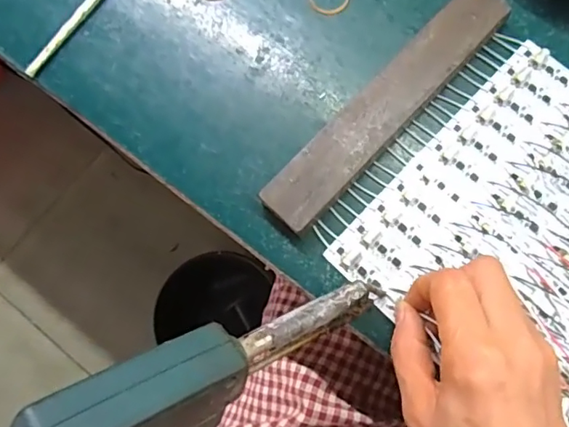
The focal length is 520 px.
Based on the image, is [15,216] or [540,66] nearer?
[540,66]

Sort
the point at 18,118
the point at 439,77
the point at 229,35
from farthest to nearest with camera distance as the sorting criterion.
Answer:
the point at 18,118, the point at 229,35, the point at 439,77

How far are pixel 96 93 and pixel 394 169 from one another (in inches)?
7.91

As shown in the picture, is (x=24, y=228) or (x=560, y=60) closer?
(x=560, y=60)

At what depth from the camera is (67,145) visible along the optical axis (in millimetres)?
1095

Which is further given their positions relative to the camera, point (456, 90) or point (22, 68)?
point (22, 68)

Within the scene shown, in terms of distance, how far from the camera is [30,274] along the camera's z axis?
1115 millimetres

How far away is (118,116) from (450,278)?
23.2 cm

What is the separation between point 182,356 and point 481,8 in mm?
270

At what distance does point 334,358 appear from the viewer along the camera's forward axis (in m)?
0.398

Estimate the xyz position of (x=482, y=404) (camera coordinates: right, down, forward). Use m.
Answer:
(0.083, 0.080, 0.216)

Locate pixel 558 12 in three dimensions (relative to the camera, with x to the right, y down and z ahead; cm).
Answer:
(18.5, -13.5, 32.9)

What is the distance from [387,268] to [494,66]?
0.493ft

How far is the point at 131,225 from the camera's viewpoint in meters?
1.110

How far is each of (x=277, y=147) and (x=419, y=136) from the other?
91 mm

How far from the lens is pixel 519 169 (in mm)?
307

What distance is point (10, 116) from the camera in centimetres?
109.4

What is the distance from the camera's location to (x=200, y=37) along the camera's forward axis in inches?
13.93

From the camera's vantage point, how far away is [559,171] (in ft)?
0.993

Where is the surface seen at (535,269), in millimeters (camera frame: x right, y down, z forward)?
(148, 33, 295)

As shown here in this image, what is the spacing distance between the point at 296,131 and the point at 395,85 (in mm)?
69

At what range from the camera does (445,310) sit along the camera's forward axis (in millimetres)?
240

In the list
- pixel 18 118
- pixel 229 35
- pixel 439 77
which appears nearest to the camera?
pixel 439 77
